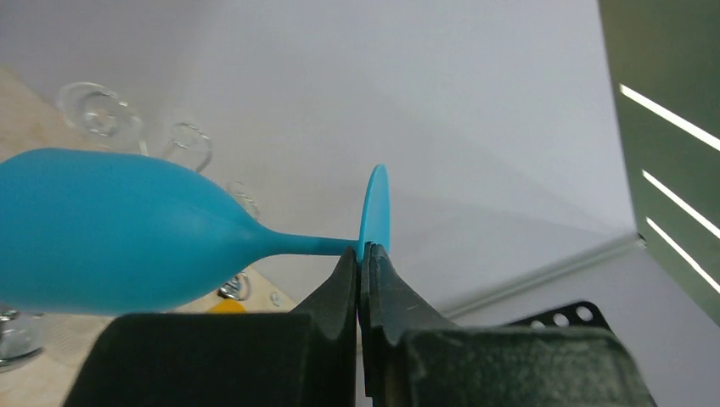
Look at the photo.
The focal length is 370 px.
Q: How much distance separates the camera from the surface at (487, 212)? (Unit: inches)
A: 36.3 in
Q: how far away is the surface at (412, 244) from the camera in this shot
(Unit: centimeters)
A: 98.0 cm
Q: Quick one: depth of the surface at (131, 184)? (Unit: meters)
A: 0.129 m
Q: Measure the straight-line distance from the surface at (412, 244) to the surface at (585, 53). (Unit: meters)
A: 0.571 m
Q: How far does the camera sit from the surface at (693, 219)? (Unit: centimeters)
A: 94.0 cm
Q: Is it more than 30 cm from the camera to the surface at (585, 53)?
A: Yes
